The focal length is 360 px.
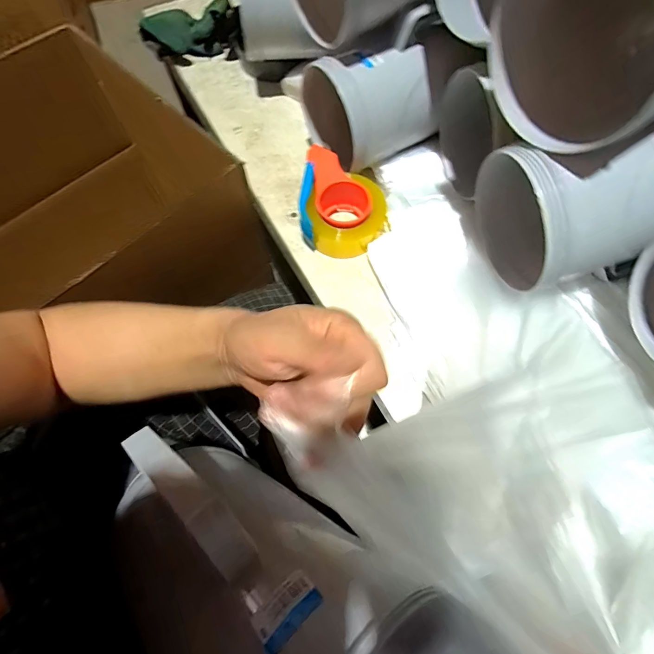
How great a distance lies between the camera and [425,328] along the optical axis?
19.08 inches

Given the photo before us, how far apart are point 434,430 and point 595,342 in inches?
12.34

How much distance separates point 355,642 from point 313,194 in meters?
0.495

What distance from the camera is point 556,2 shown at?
0.363m

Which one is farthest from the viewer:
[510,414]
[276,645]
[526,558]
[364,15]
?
[364,15]

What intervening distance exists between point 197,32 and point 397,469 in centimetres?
89.8

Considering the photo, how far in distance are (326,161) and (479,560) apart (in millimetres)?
512

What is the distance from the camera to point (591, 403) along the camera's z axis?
1.113ft

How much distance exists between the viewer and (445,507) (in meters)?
0.221

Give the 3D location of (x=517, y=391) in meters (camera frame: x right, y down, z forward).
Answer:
(0.158, 0.054, 0.299)

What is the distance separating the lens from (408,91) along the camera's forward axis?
0.506 metres

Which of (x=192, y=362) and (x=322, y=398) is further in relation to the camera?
(x=192, y=362)

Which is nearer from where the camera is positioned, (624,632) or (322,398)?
(322,398)

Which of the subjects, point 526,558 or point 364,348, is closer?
point 364,348

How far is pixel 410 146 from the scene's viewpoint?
0.598 metres

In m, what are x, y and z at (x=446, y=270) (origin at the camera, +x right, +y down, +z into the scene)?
(0.163, -0.077, 0.494)

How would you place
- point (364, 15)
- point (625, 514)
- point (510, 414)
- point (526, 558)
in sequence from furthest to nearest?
point (364, 15)
point (625, 514)
point (510, 414)
point (526, 558)

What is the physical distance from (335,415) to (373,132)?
48.9 centimetres

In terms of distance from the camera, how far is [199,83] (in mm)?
731

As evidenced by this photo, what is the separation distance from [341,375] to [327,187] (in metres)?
0.418

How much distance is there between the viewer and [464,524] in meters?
0.221

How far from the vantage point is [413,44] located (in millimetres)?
490

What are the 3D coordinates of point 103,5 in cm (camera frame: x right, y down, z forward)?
(-121.1, -174.2, 196.1)
